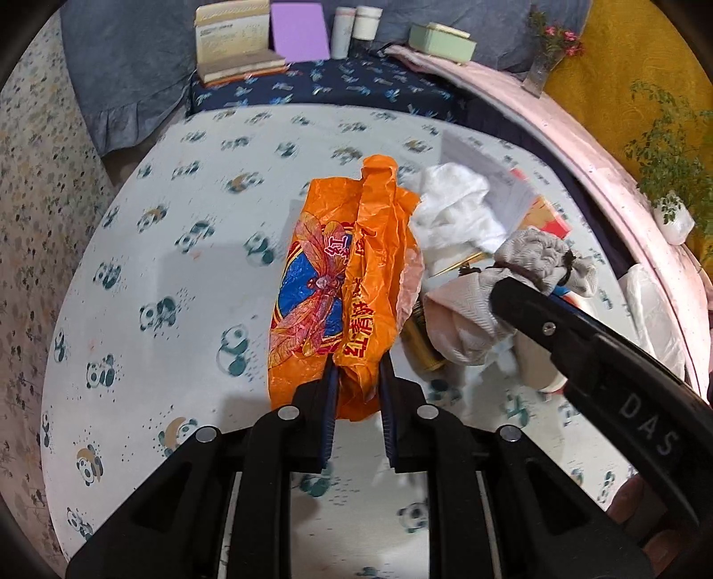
Operator: Please tell me the depth of the crumpled orange plastic bag at (342, 284) as seen from the camera.
A. 4.4cm
B. 12.9cm
C. 7.6cm
Robot: B
Operator: What's the range from the camera to the surface at (391, 312)?
A. 46.0cm
B. 23.5cm
C. 12.0cm
Robot: C
Operator: Given the panda-print tabletop at (179, 268) and the surface at (496, 93), return the one closer to the camera.
A. the surface at (496, 93)
B. the panda-print tabletop at (179, 268)
Robot: B
Operator: What's the distance to the surface at (240, 328) from the camera position?
A. 45.6cm
B. 16.8cm
C. 75.0cm
D. 27.7cm
Robot: B
Operator: In this picture, how far from the camera is the surface at (140, 319)?
A. 23.1cm
B. 15.6cm
Robot: B
Operator: Estimate the camera's range to the surface at (514, 307).
A. 10.4cm
B. 6.2cm
Robot: A
Operator: what is distance of the surface at (279, 115) to the camera
A. 12.6cm
B. 20.2cm
C. 32.3cm
Robot: C
